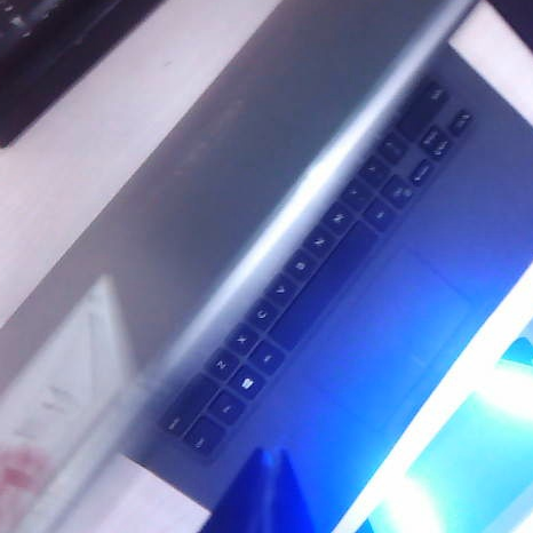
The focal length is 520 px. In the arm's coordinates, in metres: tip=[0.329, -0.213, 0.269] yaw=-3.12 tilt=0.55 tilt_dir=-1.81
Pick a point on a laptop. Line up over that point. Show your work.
Laptop: pixel (309, 249)
Going straight down, the gripper lands at: (246, 328)
Offset right in the image ≈ 0.037 m
Offset up in the image ≈ 0.048 m
Image right, in the arm's axes = (cos(yaw), sin(yaw)) = (cos(-3.12), sin(-3.12)) = (-1.000, -0.022)
Image up, in the arm's axes = (-sin(yaw), cos(yaw)) = (0.022, -1.000)
Move = offset right * image right + offset up * image up = 0.037 * (-1.000, -0.022) + 0.048 * (0.022, -1.000) = (-0.036, -0.049) m
Target = tip + move = (0.329, -0.213) + (-0.036, -0.049) = (0.293, -0.262) m
Distance to move = sqrt((-0.036)^2 + (-0.049)^2) = 0.061 m
Lined up before the move (within 0.02 m)? 0.061 >= 0.02, so no
